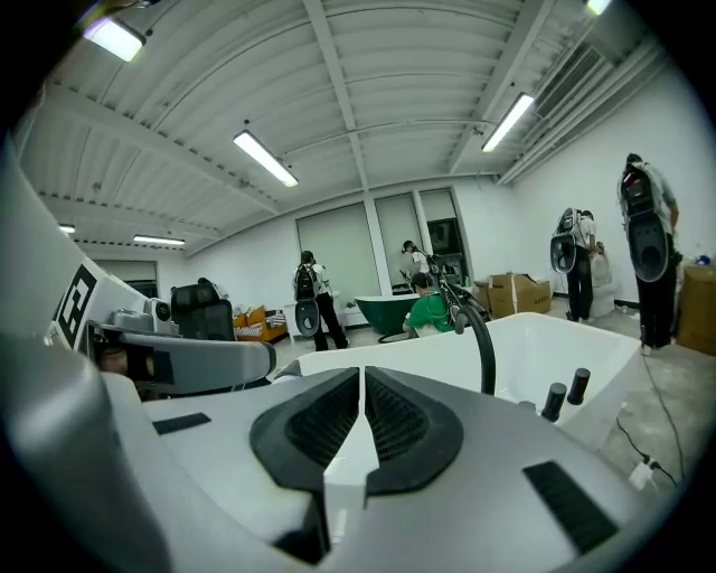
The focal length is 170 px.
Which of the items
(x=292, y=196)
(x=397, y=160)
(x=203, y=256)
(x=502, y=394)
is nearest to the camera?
(x=502, y=394)

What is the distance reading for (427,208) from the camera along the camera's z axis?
3.26 metres

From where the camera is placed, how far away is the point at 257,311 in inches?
134.45

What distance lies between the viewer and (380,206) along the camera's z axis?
11.074 feet

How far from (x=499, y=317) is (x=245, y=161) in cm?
447.1

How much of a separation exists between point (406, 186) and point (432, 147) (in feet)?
3.23

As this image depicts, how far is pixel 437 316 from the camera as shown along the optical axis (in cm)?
133.5

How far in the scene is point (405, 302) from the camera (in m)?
2.62

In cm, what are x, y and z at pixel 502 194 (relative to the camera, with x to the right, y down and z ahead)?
(312.6, -198.0, 276.9)

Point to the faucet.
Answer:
(483, 347)

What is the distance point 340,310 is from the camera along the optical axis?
3396 millimetres

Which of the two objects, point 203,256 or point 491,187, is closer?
point 491,187

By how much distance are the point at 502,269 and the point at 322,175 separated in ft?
12.96

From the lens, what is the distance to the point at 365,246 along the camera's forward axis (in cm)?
343.9

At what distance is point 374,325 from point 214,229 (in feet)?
14.91

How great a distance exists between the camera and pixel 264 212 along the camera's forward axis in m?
3.36

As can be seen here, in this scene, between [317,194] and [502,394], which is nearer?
[502,394]

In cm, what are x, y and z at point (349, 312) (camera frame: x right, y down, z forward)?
(-21.0, 57.3, 337.5)
